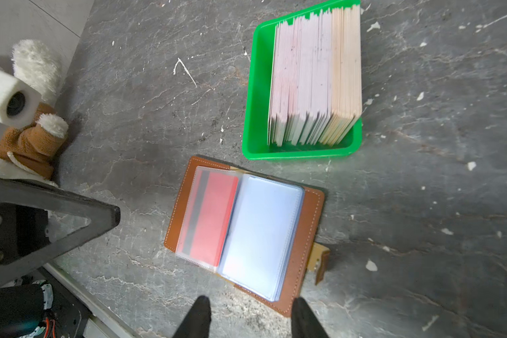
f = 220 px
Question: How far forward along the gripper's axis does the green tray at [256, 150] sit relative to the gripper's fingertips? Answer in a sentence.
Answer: In the gripper's forward direction, the gap from the tips to the green tray at [256, 150] measures 0.133 m.

